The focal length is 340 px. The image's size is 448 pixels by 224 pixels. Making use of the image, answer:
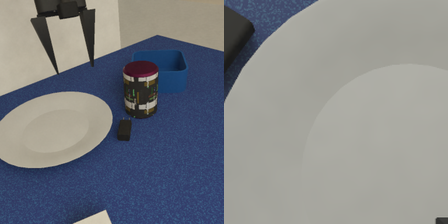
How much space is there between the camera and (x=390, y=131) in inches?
8.79

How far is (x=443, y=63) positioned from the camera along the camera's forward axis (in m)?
0.232

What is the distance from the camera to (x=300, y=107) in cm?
21.6

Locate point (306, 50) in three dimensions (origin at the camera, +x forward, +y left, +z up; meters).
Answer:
(0.214, 0.019, 0.040)

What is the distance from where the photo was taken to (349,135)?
220 millimetres

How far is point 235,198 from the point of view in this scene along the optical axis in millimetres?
195

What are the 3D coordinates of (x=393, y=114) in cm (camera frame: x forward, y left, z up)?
(22.5, -3.7, -0.1)

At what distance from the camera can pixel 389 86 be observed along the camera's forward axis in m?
0.227

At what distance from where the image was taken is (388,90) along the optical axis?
22.7cm

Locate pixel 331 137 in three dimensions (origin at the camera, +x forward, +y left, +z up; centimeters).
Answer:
(21.9, 0.3, -1.6)

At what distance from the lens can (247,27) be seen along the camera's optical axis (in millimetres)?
211

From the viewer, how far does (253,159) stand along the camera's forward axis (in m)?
0.202
